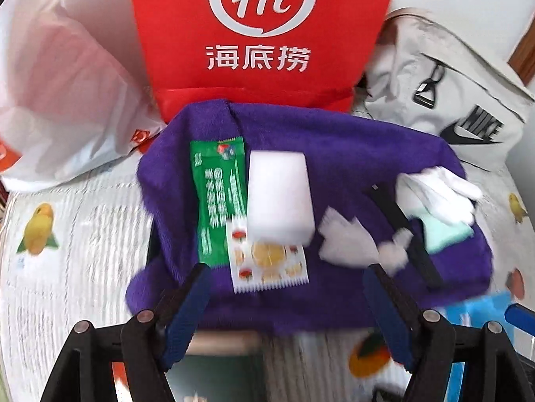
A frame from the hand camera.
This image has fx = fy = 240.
### To be placed on the white foam block at (280,215), does the purple towel at (352,154) have to go down or up in the frame?
Down

### Is the white foam block at (280,215) too wide relative to a 83 mm gripper opening?
No

### Is the white foam block at (280,215) at a smaller or larger distance from the camera than the purple towel at (352,154)? Say closer or farther.
Closer

